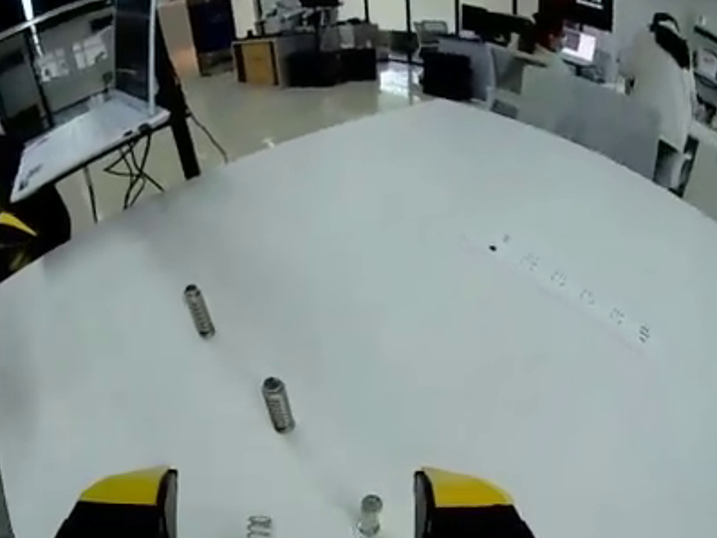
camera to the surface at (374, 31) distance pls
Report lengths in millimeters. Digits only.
4718
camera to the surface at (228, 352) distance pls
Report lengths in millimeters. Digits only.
328
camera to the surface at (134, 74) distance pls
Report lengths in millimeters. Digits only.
492
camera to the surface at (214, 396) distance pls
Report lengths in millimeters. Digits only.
290
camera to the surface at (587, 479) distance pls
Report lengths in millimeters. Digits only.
229
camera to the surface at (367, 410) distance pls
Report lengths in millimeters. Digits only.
285
